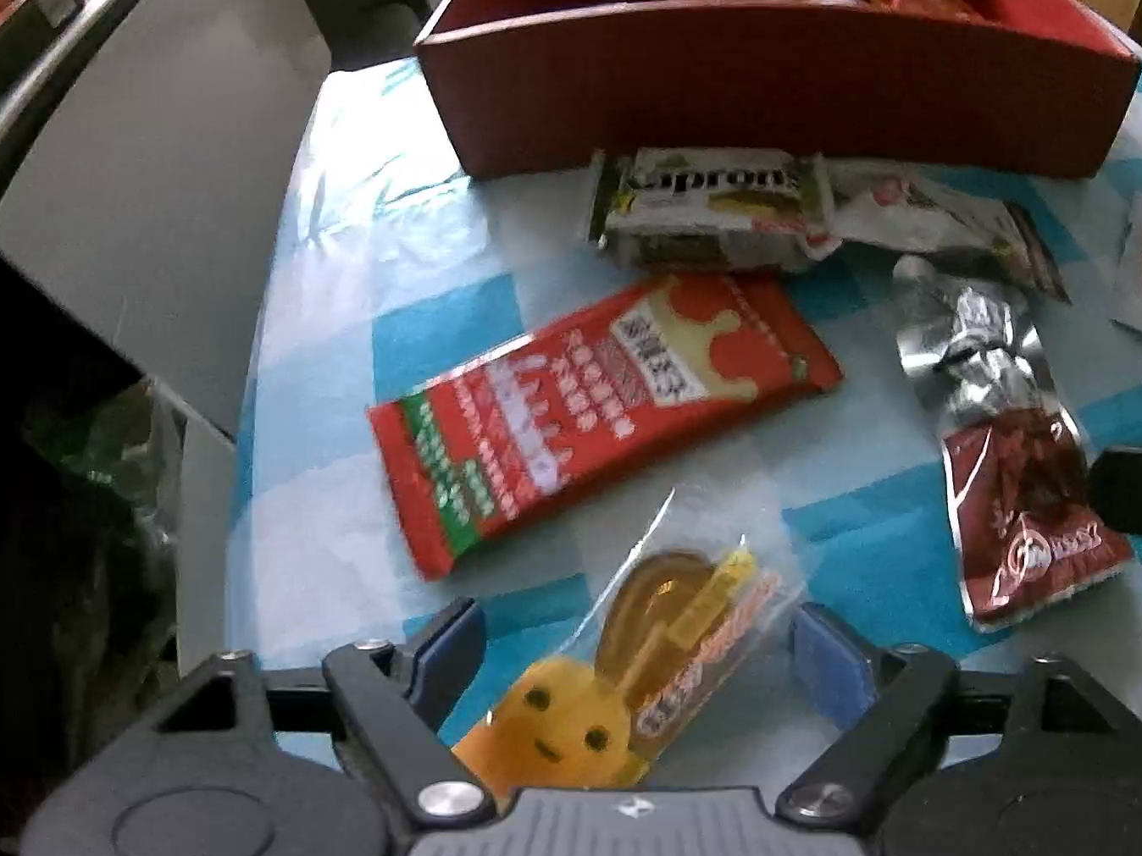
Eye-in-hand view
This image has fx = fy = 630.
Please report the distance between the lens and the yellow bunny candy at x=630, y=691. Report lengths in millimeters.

140 mm.

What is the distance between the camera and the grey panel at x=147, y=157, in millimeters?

About 264 mm.

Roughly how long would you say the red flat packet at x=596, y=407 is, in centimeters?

Somewhere around 13.2 cm.

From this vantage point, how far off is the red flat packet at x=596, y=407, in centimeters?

About 17.4 cm.

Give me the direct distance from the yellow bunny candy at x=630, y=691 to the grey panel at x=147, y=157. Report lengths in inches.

About 15.8 in, straight-line.

